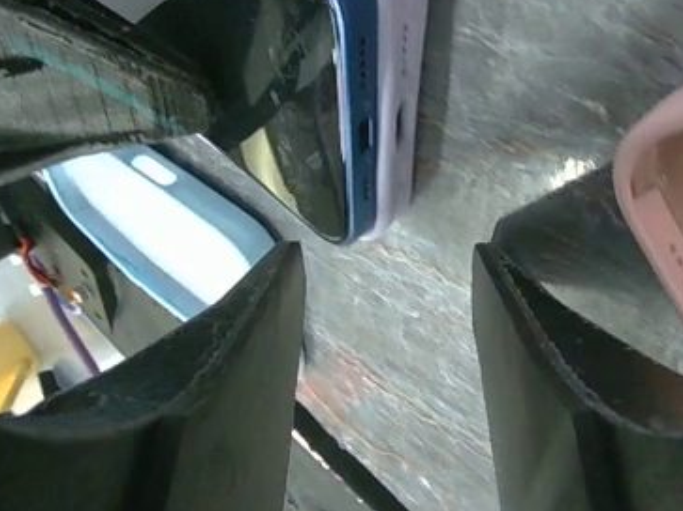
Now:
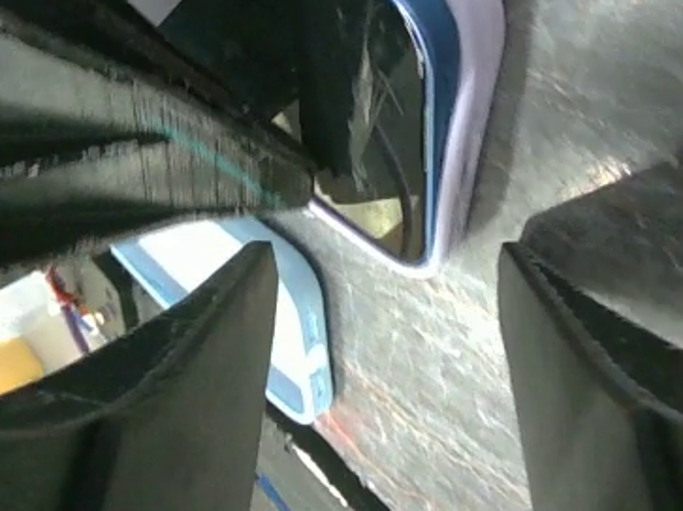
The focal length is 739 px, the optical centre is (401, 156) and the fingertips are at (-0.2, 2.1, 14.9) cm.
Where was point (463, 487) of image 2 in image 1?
[434, 445]
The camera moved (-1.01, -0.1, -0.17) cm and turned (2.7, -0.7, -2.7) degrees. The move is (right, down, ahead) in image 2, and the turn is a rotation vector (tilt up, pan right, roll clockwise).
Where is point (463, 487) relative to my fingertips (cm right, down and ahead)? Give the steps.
Same point in image 1: (434, 445)
Lens distortion: small
Without the rotation = (434, 445) rotated by (-2.7, 0.7, 2.7) degrees = (429, 488)
Shift in x = 429 - 463 = -34 px
Pixels from centre = 429 - 401 = 28 px
Depth = (focal length × move right - pixels from centre × move ahead) / shift = (739 × (-1.01) - 28 × (-0.17)) / (-34) = (-746.39 - (-4.76)) / (-34) = -741.63 / (-34) = 21.8 cm
Right of the camera ≈ 1.9 cm
Down from the camera ≈ 9.9 cm
From the fingertips = (right, down, depth) - fingertips = (1.9, 9.9, 21.8) - (-0.2, 2.1, 14.9) = (2.1, 7.8, 6.9) cm
Between the fingers? no
